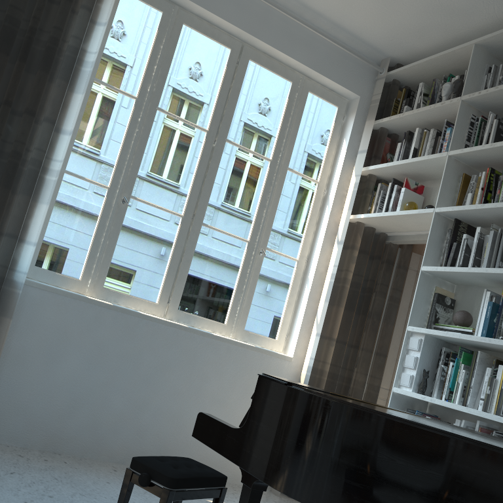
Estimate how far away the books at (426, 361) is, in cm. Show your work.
Endpoints: (431, 336), (407, 391)
Real size ≈ 34.9 cm
Apparent size = √((431 - 407)² + (391 - 336)²) = 60 px
Focal length ≈ 580 px
Depth = focal length · real size / apparent size = 580 · 34.9 / 60 = 337.4 cm
